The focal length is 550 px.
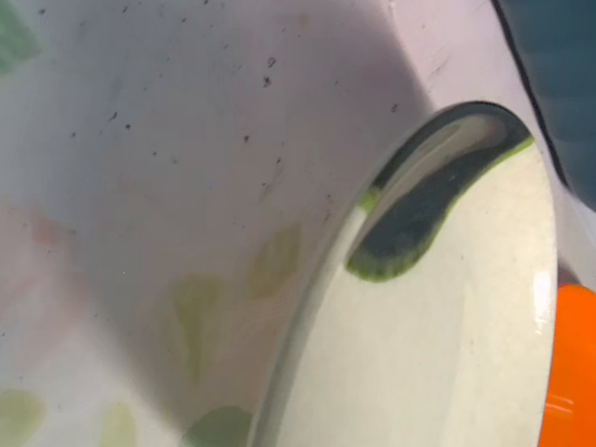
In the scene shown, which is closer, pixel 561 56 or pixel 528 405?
pixel 528 405

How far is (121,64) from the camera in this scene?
0.145m

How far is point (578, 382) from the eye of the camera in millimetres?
289

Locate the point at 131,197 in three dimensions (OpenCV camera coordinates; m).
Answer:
(-0.047, -0.006, 0.147)

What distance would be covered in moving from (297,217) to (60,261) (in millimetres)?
79

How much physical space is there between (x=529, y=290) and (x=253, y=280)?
8.7 centimetres

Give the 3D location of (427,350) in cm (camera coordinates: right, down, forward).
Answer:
(3.4, 3.3, 15.7)

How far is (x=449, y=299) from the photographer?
0.529 ft

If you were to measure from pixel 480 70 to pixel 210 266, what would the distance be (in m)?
0.155

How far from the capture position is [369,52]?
0.674ft

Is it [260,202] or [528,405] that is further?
[528,405]

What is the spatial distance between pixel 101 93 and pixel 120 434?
8.6 centimetres

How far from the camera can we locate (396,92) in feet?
0.707

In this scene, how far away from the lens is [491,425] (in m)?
0.190

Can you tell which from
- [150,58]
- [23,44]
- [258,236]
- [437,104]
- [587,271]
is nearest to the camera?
[23,44]

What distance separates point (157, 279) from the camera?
0.153 metres

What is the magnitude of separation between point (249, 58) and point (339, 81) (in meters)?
0.039

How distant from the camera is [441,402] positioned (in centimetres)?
17.0

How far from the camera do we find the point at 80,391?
0.139 metres

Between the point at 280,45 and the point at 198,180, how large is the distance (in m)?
0.052

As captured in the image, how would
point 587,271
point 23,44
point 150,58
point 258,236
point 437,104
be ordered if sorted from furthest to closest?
1. point 587,271
2. point 437,104
3. point 258,236
4. point 150,58
5. point 23,44

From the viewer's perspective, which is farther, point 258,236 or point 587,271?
point 587,271

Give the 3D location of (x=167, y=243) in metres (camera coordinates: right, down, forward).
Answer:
(-0.038, 0.006, 0.154)
